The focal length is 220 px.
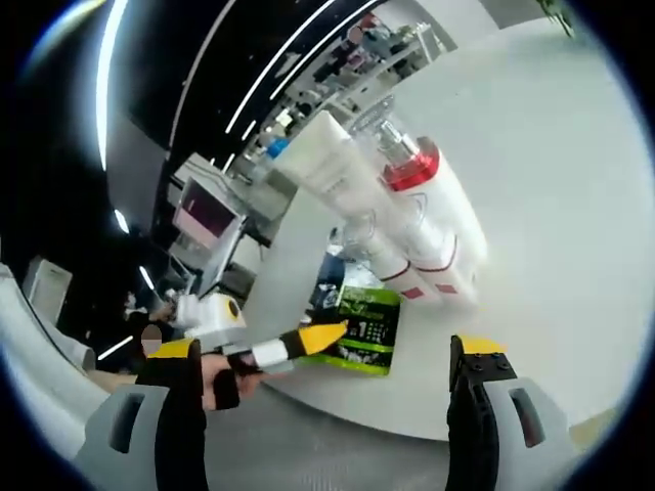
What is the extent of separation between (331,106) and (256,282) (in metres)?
1.71

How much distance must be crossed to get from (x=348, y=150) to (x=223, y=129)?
201.00 inches

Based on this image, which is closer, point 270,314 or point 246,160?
point 270,314

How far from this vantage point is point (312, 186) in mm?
158

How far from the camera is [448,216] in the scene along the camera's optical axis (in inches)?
4.88

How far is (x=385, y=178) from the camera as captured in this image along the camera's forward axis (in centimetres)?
13.6

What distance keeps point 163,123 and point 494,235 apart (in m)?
3.90

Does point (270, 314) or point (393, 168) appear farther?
point (270, 314)

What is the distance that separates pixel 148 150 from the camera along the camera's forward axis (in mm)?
428

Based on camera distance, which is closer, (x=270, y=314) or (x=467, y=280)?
(x=467, y=280)

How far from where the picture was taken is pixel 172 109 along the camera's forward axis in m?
2.20

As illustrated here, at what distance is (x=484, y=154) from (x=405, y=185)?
0.22m

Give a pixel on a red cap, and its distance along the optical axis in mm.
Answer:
(409, 169), 118 mm

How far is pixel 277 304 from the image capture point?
45.8 centimetres

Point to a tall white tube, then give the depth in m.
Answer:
(325, 165), 0.142 m

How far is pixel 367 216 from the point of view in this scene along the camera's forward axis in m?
0.14

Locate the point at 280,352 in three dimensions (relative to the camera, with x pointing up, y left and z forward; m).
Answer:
(-0.105, 0.043, 0.194)

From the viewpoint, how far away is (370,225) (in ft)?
0.44

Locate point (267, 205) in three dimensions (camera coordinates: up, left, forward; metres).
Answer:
(0.692, 0.956, 3.530)
